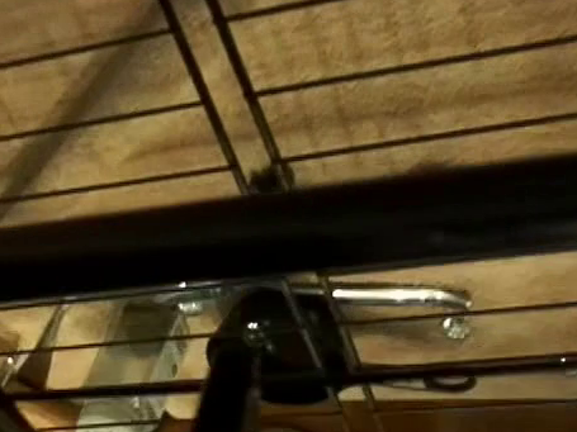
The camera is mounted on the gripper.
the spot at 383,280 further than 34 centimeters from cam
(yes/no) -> yes
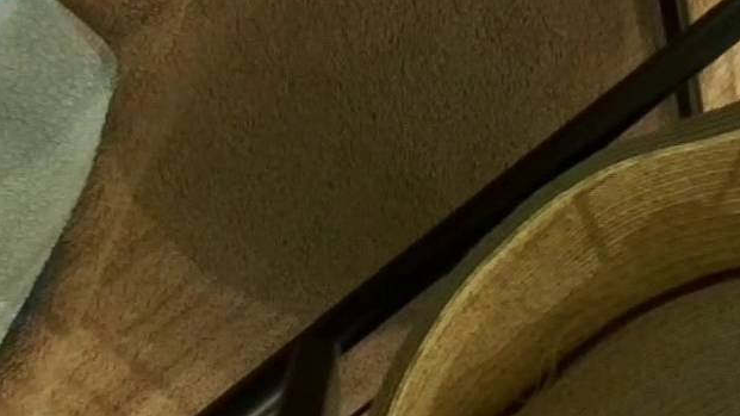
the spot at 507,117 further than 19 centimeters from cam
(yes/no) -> yes
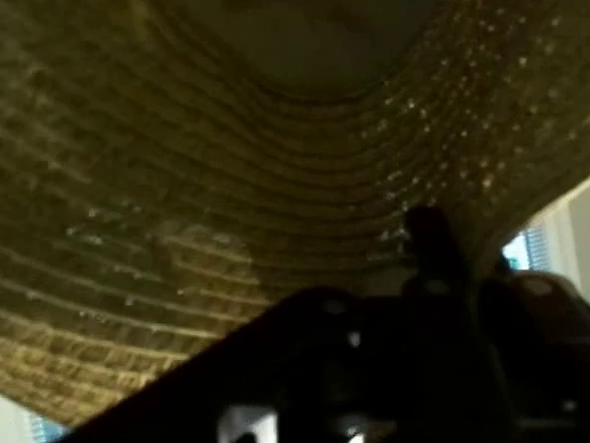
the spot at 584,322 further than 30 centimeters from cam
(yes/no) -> no
